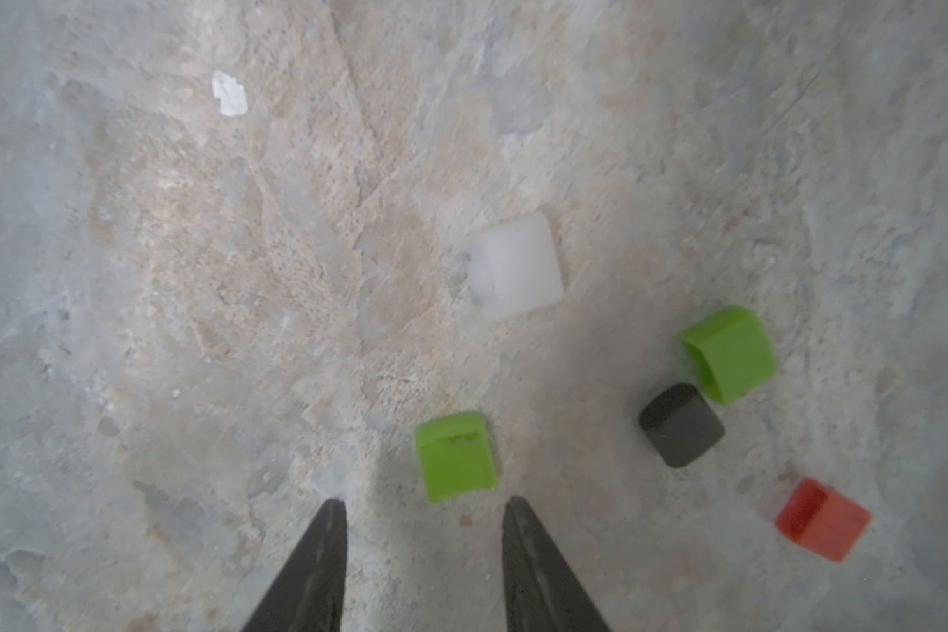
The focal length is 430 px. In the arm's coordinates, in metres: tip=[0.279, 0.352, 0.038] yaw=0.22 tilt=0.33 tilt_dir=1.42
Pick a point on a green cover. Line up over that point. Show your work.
Green cover: at (453, 456)
Spot straight below the gripper: (418, 477)
Gap right in the image ~ 0.009 m
Gap up in the image ~ 0.005 m
Image right, in the arm's axes = (cos(yaw), sin(yaw)) = (cos(0.22), sin(0.22)) = (0.976, 0.218)
Image up, in the arm's axes = (-sin(yaw), cos(yaw)) = (-0.218, 0.976)
Move = gap right * image right + gap up * image up = 0.009 * (0.976, 0.218) + 0.005 * (-0.218, 0.976) = (0.008, 0.007) m
Goal = tip + move = (0.279, 0.352) + (0.008, 0.007) = (0.287, 0.359) m
Distance to move = sqrt(0.008**2 + 0.007**2) = 0.011 m
Lined up before the move (within 0.02 m)? 0.011 < 0.02, so yes
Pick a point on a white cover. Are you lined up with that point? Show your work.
White cover: at (517, 268)
Spot straight below the gripper: (418, 477)
Gap right in the image ~ 0.023 m
Gap up in the image ~ 0.050 m
Image right, in the arm's axes = (cos(yaw), sin(yaw)) = (cos(0.22), sin(0.22)) = (0.976, 0.218)
Image up, in the arm's axes = (-sin(yaw), cos(yaw)) = (-0.218, 0.976)
Move = gap right * image right + gap up * image up = 0.023 * (0.976, 0.218) + 0.050 * (-0.218, 0.976) = (0.012, 0.054) m
Goal = tip + move = (0.279, 0.352) + (0.012, 0.054) = (0.291, 0.406) m
Distance to move = sqrt(0.012**2 + 0.054**2) = 0.055 m
Lined up (within 0.02 m)? 0.055 >= 0.02, so no
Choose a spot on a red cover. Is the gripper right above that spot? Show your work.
Red cover: at (822, 518)
Spot straight below the gripper: (418, 477)
Gap right in the image ~ 0.115 m
Gap up in the image ~ -0.017 m
Image right, in the arm's axes = (cos(yaw), sin(yaw)) = (cos(0.22), sin(0.22)) = (0.976, 0.218)
Image up, in the arm's axes = (-sin(yaw), cos(yaw)) = (-0.218, 0.976)
Move = gap right * image right + gap up * image up = 0.115 * (0.976, 0.218) + (-0.017) * (-0.218, 0.976) = (0.116, 0.008) m
Goal = tip + move = (0.279, 0.352) + (0.116, 0.008) = (0.395, 0.360) m
Distance to move = sqrt(0.116**2 + 0.008**2) = 0.116 m
Lined up (within 0.02 m)? 0.116 >= 0.02, so no
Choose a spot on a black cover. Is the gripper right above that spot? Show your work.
Black cover: at (682, 425)
Spot straight below the gripper: (418, 477)
Gap right in the image ~ 0.070 m
Gap up in the image ~ 0.011 m
Image right, in the arm's axes = (cos(yaw), sin(yaw)) = (cos(0.22), sin(0.22)) = (0.976, 0.218)
Image up, in the arm's axes = (-sin(yaw), cos(yaw)) = (-0.218, 0.976)
Move = gap right * image right + gap up * image up = 0.070 * (0.976, 0.218) + 0.011 * (-0.218, 0.976) = (0.066, 0.026) m
Goal = tip + move = (0.279, 0.352) + (0.066, 0.026) = (0.345, 0.378) m
Distance to move = sqrt(0.066**2 + 0.026**2) = 0.071 m
Lined up (within 0.02 m)? 0.071 >= 0.02, so no
